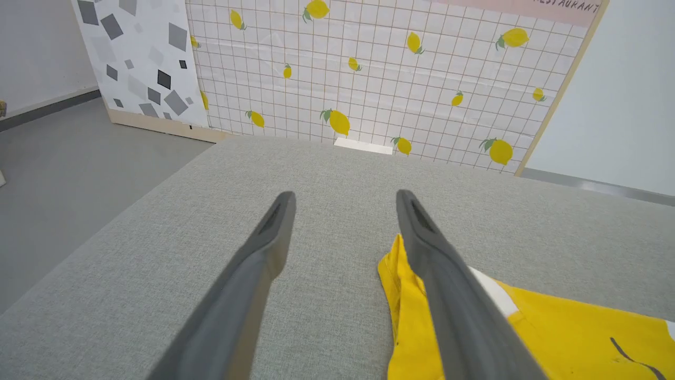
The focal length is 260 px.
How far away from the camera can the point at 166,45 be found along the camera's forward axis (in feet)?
3.06

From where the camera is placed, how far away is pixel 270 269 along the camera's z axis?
0.08 metres

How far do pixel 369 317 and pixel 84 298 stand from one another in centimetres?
25.5

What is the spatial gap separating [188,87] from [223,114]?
0.17 m

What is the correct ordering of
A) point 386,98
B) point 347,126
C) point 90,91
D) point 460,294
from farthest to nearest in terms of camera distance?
point 90,91
point 347,126
point 386,98
point 460,294

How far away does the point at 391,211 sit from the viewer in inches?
12.65

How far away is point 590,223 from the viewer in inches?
13.35

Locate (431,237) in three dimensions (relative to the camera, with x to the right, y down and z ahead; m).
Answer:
(0.030, 0.018, 0.080)

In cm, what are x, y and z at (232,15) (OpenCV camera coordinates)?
(-34.3, -55.1, 83.4)

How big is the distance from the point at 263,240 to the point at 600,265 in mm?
381

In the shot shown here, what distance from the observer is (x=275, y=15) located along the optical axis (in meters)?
0.81

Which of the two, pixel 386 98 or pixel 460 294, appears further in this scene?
pixel 386 98

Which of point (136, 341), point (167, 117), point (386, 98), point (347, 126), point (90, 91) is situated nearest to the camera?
point (136, 341)

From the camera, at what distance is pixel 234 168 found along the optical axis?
39.3 centimetres

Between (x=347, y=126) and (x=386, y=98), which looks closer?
(x=386, y=98)

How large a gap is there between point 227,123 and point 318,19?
0.56 meters

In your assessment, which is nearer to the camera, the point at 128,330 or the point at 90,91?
the point at 128,330

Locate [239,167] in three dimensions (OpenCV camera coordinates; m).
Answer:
(-0.150, -0.022, 0.399)

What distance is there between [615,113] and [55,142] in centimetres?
233.1

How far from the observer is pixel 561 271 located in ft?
0.86

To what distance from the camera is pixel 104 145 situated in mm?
1097

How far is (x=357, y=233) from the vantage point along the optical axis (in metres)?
0.29

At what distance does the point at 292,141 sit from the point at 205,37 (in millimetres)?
699
